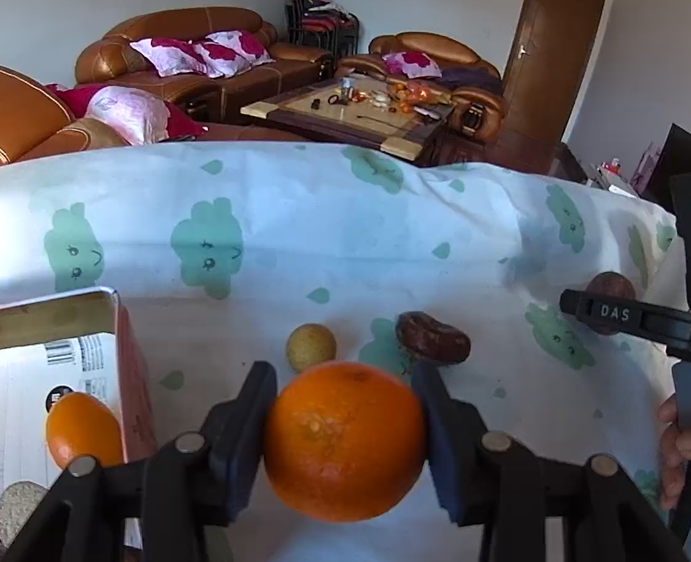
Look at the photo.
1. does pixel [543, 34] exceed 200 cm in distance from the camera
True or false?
True
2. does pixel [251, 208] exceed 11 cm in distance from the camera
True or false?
True
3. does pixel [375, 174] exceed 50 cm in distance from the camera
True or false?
False
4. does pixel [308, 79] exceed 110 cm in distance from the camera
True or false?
True
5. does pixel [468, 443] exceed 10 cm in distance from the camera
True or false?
False
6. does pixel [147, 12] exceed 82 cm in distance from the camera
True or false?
True
